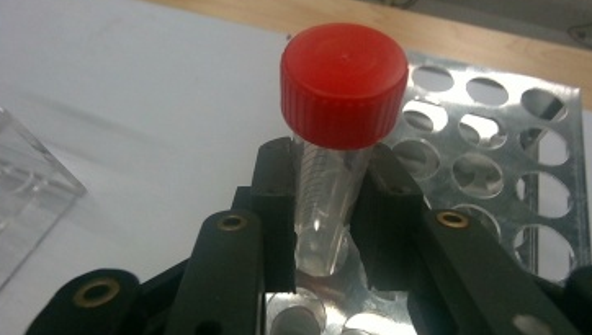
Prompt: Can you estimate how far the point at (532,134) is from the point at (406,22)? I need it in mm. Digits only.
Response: 230

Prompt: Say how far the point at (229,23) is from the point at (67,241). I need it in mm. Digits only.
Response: 207

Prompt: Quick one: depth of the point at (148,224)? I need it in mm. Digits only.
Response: 202

